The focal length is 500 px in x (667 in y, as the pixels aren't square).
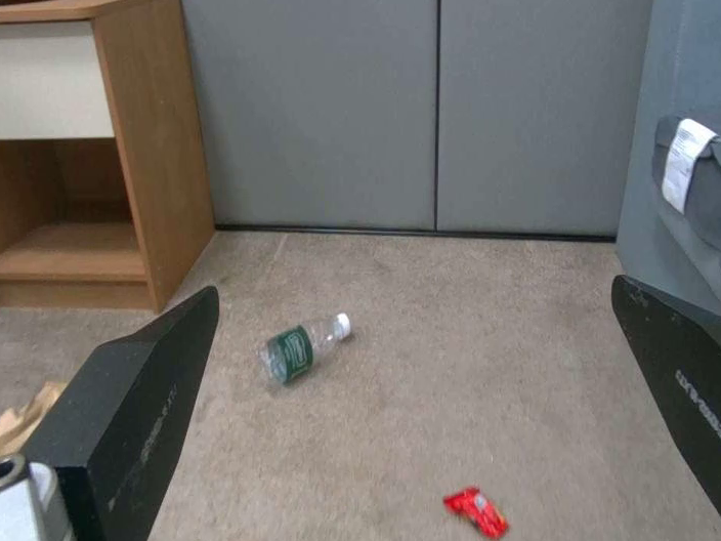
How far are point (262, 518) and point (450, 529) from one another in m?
0.237

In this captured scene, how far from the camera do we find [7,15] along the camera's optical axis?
0.816 metres

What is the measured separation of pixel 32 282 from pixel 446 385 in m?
0.831

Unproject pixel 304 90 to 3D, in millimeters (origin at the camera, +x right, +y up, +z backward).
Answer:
(-120, 293, -1095)

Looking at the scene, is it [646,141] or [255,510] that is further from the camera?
[646,141]

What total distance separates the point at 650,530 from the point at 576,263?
1.702 ft

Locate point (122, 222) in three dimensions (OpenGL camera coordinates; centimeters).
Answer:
(-53.8, 8.0, -114.2)

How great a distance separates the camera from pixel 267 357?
782mm

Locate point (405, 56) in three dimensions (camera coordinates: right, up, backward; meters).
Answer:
(0.093, 0.331, -1.035)

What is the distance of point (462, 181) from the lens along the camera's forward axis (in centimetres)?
110.9

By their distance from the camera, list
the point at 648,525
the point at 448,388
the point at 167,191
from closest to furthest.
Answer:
the point at 648,525 < the point at 448,388 < the point at 167,191

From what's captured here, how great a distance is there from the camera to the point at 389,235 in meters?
1.162

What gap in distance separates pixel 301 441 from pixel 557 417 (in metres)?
0.379

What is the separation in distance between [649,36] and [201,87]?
920 millimetres

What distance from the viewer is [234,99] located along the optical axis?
1126 mm

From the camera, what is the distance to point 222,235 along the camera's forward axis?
1205 mm

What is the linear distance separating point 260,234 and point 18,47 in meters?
0.532

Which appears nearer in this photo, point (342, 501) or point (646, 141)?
point (342, 501)

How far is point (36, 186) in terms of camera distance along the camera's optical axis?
1147 mm

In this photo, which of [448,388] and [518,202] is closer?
[448,388]

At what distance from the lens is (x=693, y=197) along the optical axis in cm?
64.4

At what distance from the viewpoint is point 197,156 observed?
1138 millimetres

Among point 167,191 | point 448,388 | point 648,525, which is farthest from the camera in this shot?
point 167,191
